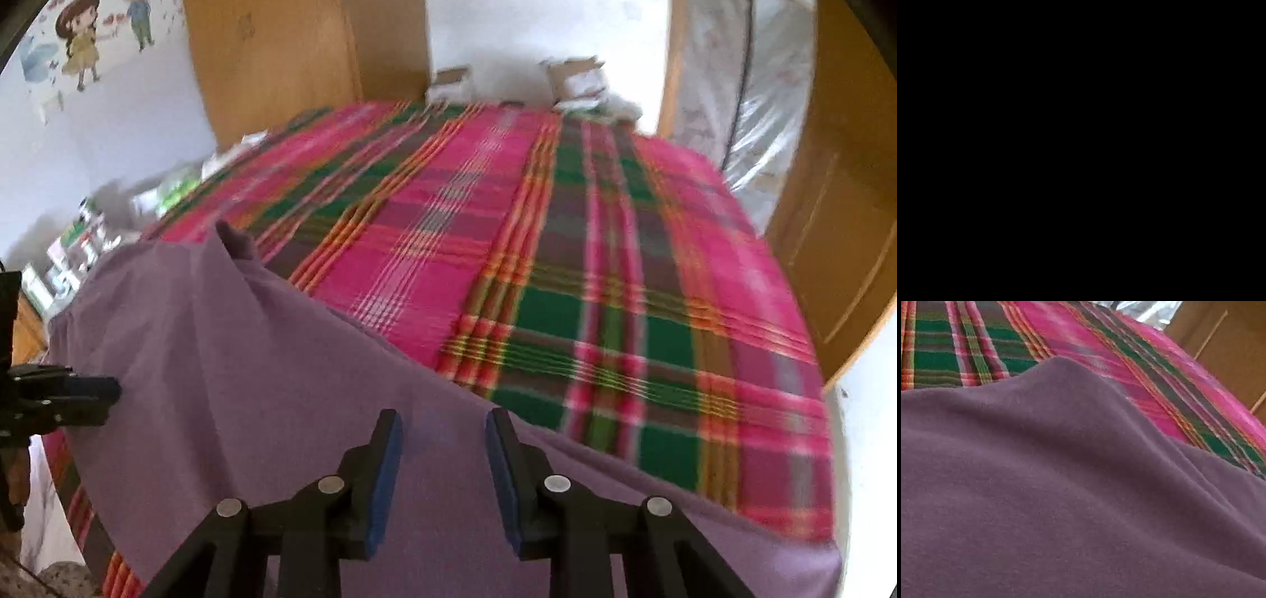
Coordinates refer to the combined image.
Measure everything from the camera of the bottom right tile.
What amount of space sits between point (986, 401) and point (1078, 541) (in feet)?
0.289

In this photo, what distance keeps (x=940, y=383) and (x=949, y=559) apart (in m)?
0.152

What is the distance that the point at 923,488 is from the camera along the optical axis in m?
0.138

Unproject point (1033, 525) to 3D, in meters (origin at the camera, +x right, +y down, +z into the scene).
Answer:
(-0.021, 0.032, 0.144)

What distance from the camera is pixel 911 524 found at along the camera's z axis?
0.407ft

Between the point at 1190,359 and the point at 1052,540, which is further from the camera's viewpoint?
the point at 1190,359

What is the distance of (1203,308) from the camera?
185.5 cm

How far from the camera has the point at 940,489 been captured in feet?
0.459

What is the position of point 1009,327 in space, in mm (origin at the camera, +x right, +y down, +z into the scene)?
(-81, -141, 376)

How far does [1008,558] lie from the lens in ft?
0.425

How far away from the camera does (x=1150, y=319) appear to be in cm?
210.0

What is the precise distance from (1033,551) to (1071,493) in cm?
3.6

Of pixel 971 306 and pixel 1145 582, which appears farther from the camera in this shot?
pixel 971 306

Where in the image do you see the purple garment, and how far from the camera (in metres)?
(956,542), 0.126 metres

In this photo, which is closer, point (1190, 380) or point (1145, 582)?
point (1145, 582)

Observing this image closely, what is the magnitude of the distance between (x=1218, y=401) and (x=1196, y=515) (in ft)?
1.199

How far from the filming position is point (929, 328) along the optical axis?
0.303 m

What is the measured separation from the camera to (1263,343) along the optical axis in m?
1.468
